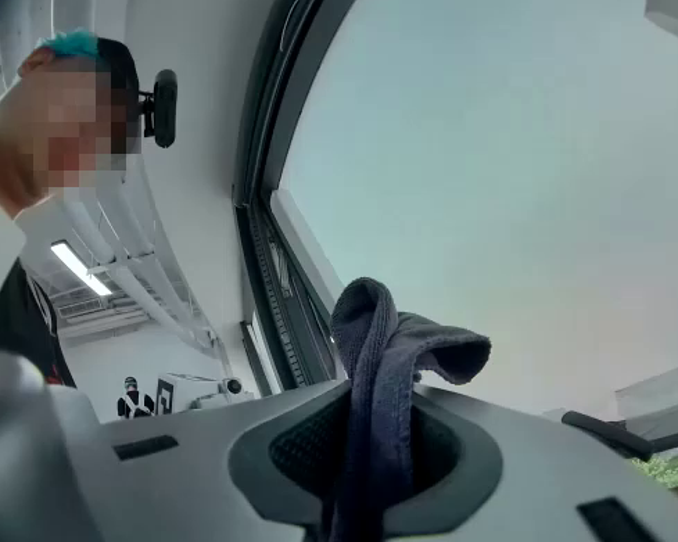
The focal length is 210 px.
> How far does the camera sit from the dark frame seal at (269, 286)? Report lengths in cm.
49.3 cm
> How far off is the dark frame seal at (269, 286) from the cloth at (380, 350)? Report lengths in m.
0.440 m
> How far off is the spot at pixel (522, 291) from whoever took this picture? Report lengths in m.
0.182 m
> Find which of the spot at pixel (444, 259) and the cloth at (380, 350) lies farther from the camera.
the spot at pixel (444, 259)
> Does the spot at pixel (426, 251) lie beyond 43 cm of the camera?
no
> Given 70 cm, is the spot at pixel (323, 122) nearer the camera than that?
yes
